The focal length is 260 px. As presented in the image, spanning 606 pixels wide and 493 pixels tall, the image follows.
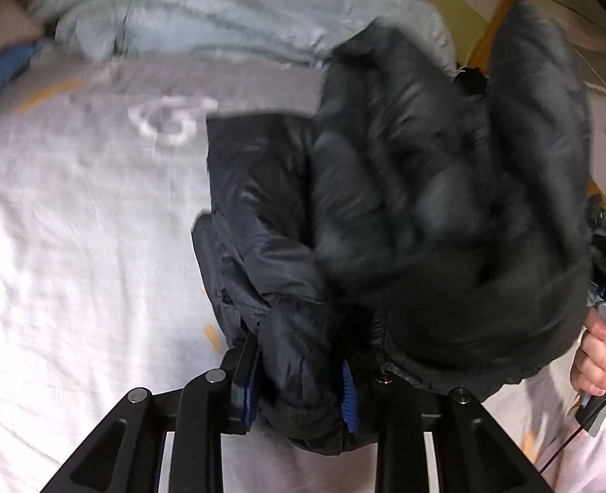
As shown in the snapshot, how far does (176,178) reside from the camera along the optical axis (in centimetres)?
19.5

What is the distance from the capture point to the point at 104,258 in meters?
0.131

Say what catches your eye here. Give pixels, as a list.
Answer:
- bed sheet (62, 251)
- black puffer jacket (404, 213)

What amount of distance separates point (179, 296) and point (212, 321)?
0.081 feet

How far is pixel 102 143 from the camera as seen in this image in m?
0.193

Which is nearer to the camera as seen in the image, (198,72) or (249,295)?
(249,295)

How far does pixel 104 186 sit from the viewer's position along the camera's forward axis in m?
0.164

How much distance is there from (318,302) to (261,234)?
0.036 m

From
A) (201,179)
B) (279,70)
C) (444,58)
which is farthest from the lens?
(444,58)

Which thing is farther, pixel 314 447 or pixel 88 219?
pixel 88 219

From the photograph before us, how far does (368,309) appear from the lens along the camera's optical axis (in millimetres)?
106

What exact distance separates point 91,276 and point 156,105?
0.253m

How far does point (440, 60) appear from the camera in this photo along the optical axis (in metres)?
0.514

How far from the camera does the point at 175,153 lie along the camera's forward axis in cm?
21.5

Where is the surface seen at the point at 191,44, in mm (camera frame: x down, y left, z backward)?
(-411, 220, -375)

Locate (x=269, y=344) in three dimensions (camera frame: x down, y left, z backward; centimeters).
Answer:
(3.6, 1.2, -9.2)

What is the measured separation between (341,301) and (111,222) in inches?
6.36

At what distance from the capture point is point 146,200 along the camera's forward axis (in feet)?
0.560
